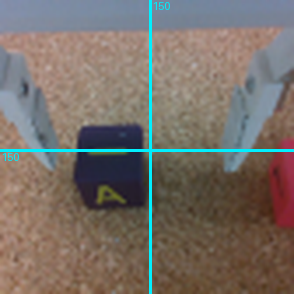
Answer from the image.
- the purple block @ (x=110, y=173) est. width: 34 mm
